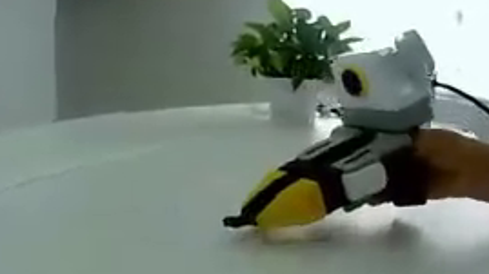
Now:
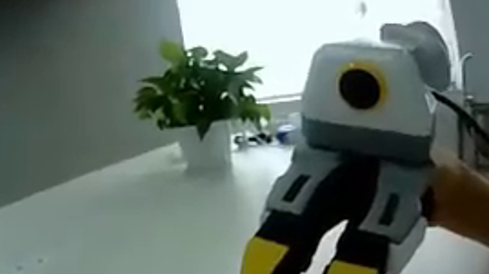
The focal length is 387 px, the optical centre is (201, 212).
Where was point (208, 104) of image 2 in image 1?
[305, 60]
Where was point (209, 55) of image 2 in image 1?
[313, 18]
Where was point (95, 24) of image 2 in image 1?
out of view
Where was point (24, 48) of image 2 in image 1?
out of view
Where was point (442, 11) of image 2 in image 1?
out of view
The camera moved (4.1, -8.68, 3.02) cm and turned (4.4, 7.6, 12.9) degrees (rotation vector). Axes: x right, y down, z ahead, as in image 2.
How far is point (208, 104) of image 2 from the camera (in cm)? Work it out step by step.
Same point in image 1: (305, 60)
Lens distortion: too large to triangulate
Depth by eye ≈ 97.1 cm
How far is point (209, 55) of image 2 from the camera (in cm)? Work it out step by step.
Same point in image 1: (313, 18)
Lens distortion: too large to triangulate
Depth by eye ≈ 105.7 cm
